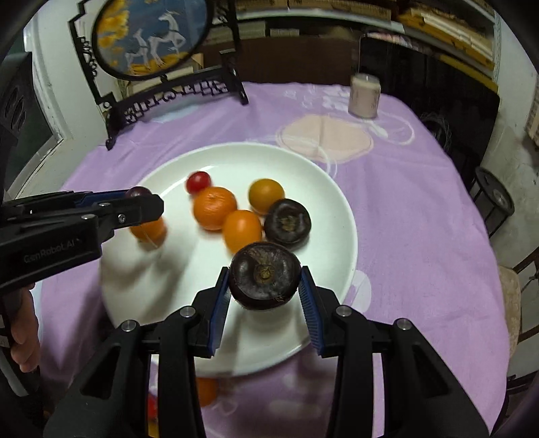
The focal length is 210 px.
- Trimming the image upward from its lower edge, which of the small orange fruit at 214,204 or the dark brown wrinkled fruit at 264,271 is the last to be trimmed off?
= the small orange fruit
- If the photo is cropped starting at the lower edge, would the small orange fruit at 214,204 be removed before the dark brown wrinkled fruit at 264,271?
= no
